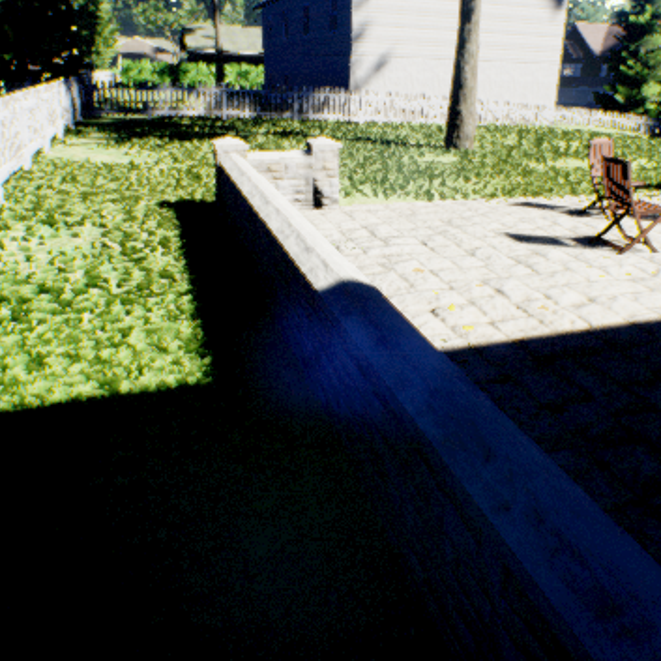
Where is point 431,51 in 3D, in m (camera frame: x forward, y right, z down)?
(24.05, 4.34, -11.90)

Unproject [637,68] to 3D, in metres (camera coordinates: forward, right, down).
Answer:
(32.15, 18.02, -15.29)

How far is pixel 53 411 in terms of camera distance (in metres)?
3.82

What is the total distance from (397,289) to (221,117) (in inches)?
775

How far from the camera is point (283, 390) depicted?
13.4 ft

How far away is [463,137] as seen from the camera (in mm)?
15516

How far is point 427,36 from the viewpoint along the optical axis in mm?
23746

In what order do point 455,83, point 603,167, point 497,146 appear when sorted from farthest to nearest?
point 497,146 > point 455,83 > point 603,167

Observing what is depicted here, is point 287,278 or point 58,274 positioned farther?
point 58,274

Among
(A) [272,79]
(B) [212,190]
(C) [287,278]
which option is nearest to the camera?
(C) [287,278]

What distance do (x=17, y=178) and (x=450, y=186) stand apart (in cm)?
767

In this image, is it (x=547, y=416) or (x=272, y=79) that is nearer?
(x=547, y=416)

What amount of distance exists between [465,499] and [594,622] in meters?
0.55

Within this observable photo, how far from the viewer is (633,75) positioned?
32.1 meters

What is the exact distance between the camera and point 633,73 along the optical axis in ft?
105

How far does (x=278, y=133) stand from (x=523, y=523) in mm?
17699

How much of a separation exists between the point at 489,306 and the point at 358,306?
2.57 meters

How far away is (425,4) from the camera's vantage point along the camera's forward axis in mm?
23177

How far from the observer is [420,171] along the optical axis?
39.8 feet

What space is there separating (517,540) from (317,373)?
2.26 meters

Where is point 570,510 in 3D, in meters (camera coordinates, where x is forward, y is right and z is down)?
(1.75, 0.70, 0.51)

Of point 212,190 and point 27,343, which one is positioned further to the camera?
point 212,190

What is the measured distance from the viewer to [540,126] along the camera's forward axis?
2417cm
